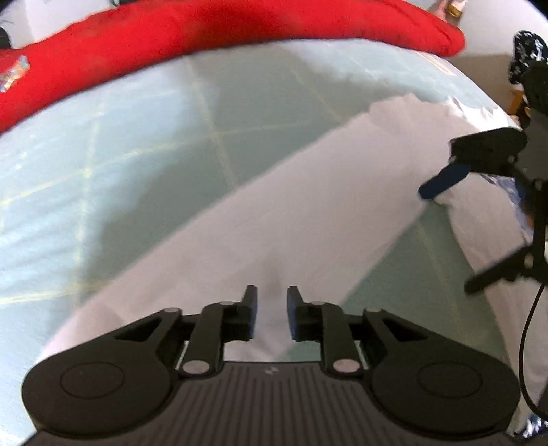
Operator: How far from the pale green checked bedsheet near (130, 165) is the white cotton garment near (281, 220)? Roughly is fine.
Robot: 172 mm
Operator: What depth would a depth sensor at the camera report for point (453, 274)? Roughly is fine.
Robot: 193 mm
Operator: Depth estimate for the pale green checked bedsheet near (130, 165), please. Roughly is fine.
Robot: 237 mm
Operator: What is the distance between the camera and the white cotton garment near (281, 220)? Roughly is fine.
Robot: 210 mm
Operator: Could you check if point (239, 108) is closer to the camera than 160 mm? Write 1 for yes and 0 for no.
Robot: 0
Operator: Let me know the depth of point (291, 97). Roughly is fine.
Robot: 313 mm
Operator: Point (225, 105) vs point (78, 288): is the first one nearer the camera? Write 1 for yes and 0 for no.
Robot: 0
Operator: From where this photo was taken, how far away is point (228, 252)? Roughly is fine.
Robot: 192 mm
